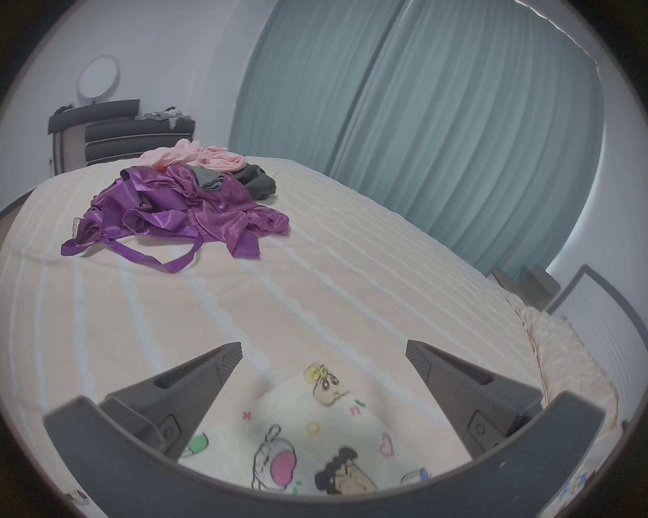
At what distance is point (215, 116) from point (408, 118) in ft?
6.590

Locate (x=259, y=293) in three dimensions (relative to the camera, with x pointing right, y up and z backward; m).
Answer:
(-0.078, -0.043, -0.206)

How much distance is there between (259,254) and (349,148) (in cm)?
121.2

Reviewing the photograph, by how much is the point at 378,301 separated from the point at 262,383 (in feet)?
0.673

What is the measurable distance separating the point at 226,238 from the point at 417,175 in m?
1.196

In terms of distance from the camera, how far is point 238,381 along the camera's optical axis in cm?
12.2

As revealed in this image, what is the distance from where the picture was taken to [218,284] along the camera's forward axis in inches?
7.59

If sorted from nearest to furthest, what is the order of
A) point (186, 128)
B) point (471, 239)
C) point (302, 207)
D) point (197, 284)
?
point (197, 284) → point (302, 207) → point (471, 239) → point (186, 128)

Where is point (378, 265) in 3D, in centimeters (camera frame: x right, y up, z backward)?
(12.0, -1.4, -36.7)

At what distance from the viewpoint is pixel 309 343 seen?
6.99 inches

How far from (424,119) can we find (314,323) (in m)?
1.333

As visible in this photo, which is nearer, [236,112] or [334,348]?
[334,348]

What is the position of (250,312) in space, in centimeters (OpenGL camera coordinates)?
(-8.0, -6.0, -18.2)

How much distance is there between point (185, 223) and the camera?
0.748ft

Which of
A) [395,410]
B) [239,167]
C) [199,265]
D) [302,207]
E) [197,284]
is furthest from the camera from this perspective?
[302,207]

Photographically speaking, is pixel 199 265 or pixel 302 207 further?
pixel 302 207

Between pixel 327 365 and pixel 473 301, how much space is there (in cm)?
50.2

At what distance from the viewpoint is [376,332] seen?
8.66 inches

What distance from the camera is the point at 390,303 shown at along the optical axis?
28.0 centimetres

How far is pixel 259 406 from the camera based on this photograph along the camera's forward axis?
11.1cm

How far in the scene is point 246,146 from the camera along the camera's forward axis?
1.697 metres

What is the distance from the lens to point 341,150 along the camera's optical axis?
1162 millimetres

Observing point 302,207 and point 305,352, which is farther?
point 302,207
